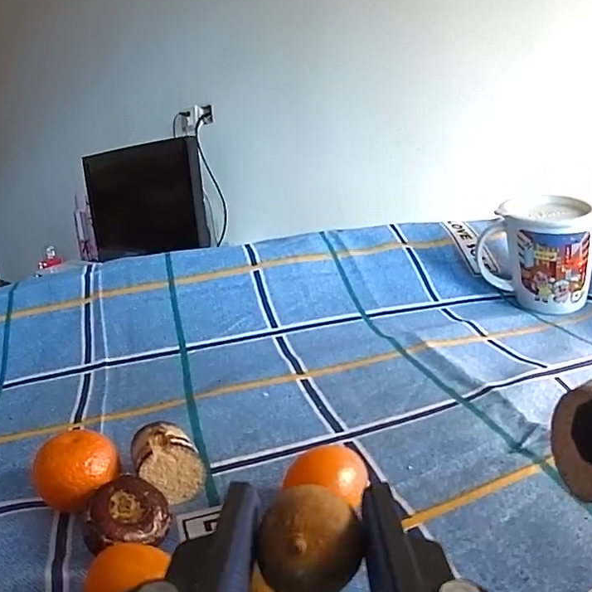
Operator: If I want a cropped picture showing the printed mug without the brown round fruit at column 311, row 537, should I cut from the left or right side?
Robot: Left
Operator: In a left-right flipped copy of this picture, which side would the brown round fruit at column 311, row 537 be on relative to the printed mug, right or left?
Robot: Right
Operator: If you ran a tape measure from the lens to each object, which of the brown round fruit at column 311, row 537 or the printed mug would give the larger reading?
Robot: The printed mug
